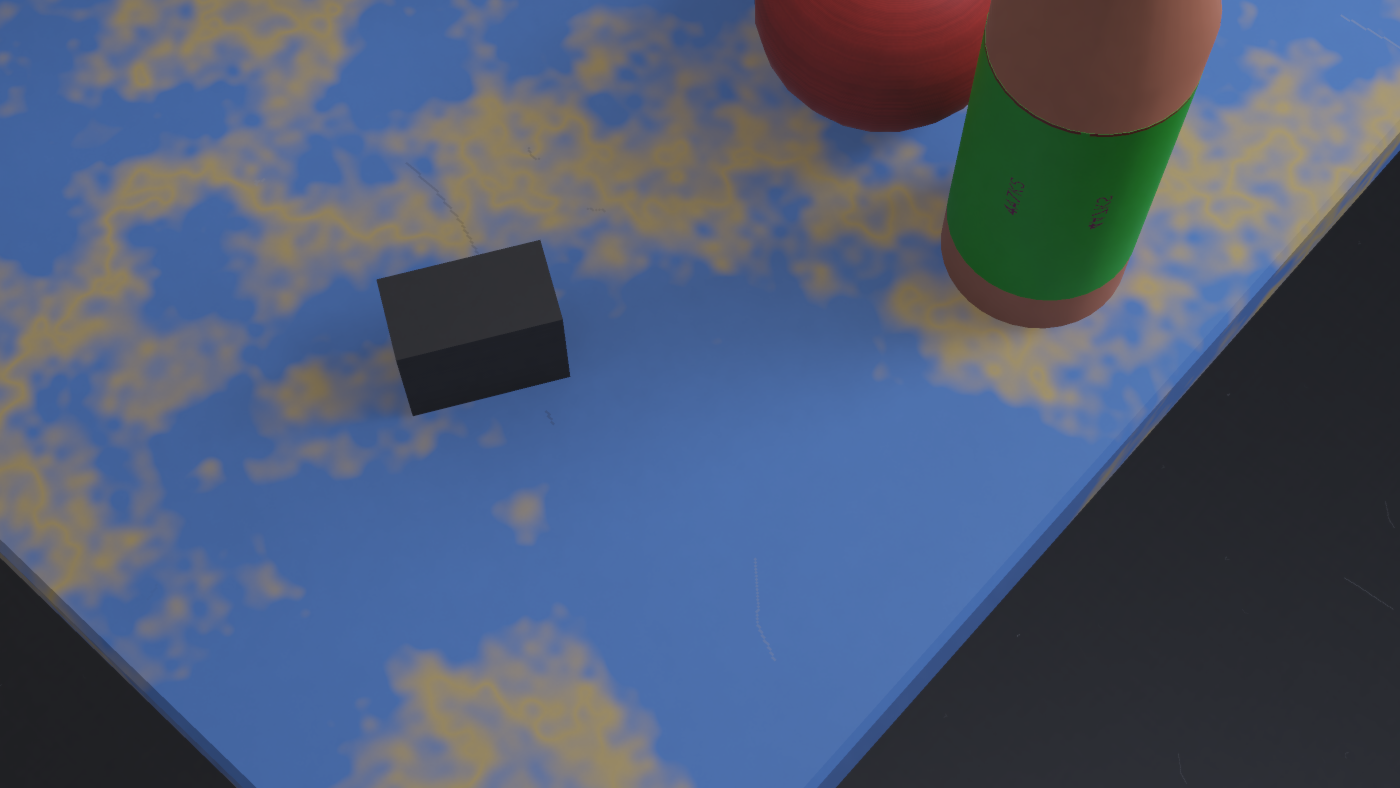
If I'm looking through this camera, how far away is the block at (475, 327)? A rough figure will do. Tell me briefly.
Answer: Close to 19 inches.
Compare the depth of pixel (342, 347) and pixel (1106, 50). Which is farther? Tell me briefly.
Answer: It would be pixel (342, 347).
When you look at this photo, can you tell me which of the two, pixel (953, 32) or pixel (1171, 33), is positioned farther away from the camera that took it? Tell me briefly.
Answer: The more distant is pixel (953, 32).
How far into the scene is pixel (793, 26), counting from the camera? A rough figure will do. Tell me briefly.
Answer: Its depth is about 20 inches.
Taking 9 inches as the threshold, is pixel (120, 145) beyond it from the camera? Reply YES or NO.
Answer: YES
Checking: how far is pixel (1006, 478) from my camera right now? A rough figure will do. Tell me briefly.
Answer: Approximately 19 inches.
Find the distance between the block at (475, 327) and pixel (953, 32). A rough figure will do. Tell me briefly.
Answer: Around 5 inches, point to point.
